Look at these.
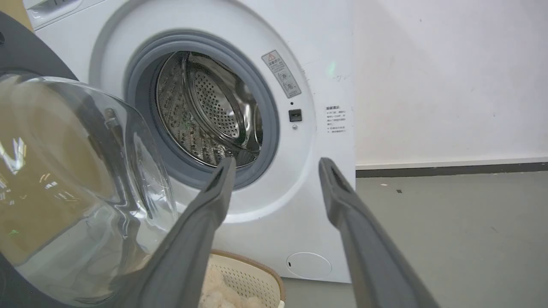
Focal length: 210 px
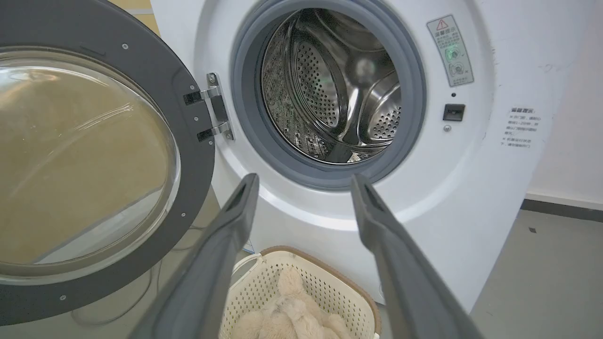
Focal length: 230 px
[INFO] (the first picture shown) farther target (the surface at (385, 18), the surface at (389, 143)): the surface at (389, 143)
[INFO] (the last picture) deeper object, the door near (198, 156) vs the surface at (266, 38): the door near (198, 156)
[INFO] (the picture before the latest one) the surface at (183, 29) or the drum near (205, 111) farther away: the drum near (205, 111)
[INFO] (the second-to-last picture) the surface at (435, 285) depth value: 51.1 cm
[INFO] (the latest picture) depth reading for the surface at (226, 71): 42.8 cm
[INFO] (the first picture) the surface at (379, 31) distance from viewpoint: 68.4 cm
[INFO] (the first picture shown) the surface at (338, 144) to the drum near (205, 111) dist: 58.3 cm
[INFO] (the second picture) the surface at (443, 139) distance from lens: 31.1 cm
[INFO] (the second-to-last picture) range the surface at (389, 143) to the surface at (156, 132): 82.2 cm
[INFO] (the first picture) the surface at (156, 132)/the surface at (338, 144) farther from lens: the surface at (156, 132)
